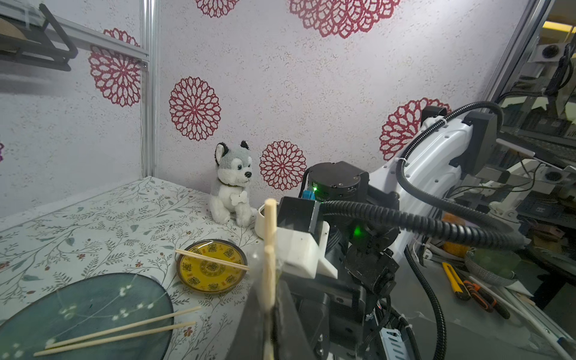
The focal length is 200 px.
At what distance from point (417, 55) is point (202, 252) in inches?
29.20

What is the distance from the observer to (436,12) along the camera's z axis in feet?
1.691

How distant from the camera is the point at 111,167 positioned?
0.666 m

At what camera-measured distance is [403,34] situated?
1.776ft

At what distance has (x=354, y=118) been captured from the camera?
0.622m

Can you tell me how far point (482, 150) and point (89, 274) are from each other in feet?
2.334

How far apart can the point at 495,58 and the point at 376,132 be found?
12.25 inches

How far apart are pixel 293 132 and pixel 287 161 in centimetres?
9.6

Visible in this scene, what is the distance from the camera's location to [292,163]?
2.313ft

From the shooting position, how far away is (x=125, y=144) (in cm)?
70.2

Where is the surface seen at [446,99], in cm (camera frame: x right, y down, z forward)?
(48.0, -20.3, 55.8)

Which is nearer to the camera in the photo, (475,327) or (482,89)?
(475,327)

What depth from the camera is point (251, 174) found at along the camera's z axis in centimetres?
57.3

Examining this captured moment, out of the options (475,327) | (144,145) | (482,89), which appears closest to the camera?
(475,327)

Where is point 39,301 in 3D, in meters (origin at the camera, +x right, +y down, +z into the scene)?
(-0.351, 0.175, 0.301)

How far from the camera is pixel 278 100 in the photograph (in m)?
0.660

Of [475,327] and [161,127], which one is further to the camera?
[161,127]

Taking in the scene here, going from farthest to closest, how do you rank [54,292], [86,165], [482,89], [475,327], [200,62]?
[200,62], [86,165], [482,89], [475,327], [54,292]

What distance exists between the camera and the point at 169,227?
0.556m

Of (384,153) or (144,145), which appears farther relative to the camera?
(144,145)

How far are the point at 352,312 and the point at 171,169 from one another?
0.827 m

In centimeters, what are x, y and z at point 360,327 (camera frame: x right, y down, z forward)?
(6.7, 10.9, 15.6)

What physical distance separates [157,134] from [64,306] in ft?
2.019
